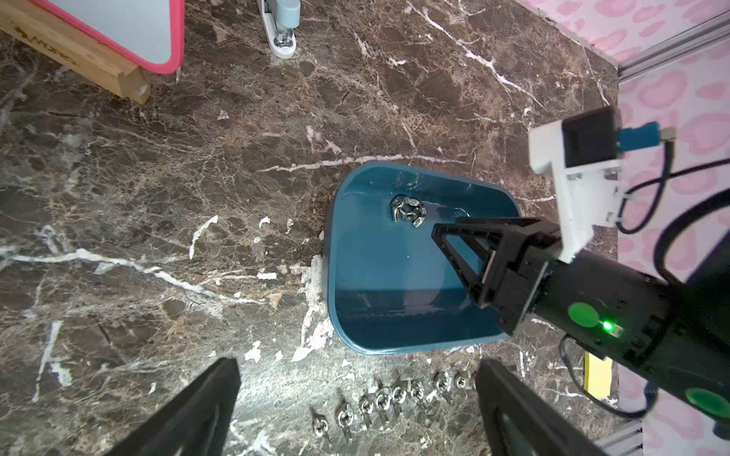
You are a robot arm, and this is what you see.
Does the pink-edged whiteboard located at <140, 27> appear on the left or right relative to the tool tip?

left

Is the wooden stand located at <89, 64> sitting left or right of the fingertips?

left

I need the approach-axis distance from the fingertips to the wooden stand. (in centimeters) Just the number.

12.6

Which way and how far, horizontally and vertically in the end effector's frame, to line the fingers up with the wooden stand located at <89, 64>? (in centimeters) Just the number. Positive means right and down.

[-16.9, -10.2]

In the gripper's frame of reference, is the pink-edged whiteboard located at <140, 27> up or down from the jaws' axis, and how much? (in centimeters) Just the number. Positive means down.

-12.0

